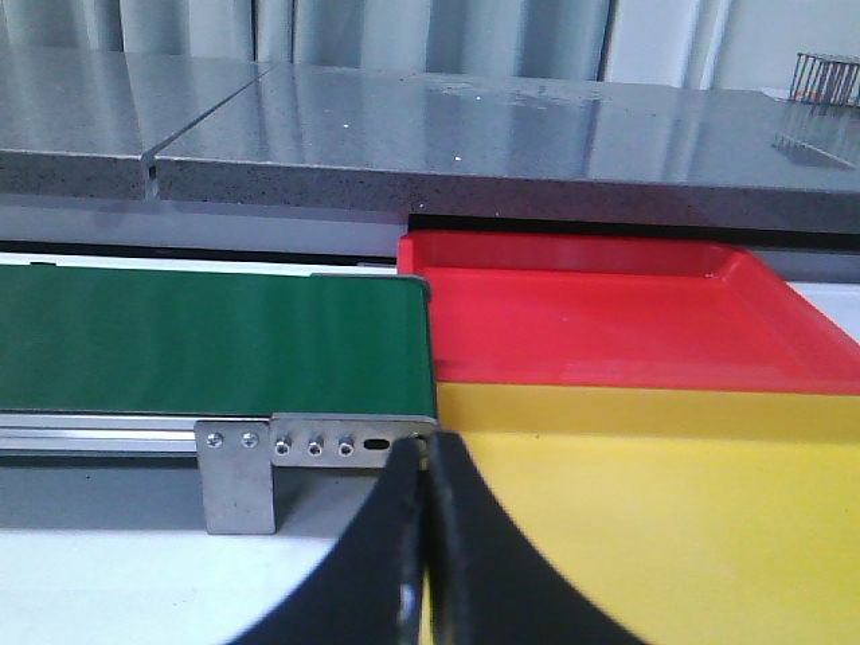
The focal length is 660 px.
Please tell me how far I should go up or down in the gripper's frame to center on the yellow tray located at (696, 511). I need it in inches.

down by 6.2 inches

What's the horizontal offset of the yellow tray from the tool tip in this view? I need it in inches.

right by 5.5 inches

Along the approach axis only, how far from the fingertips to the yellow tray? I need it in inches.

around 7.9 inches

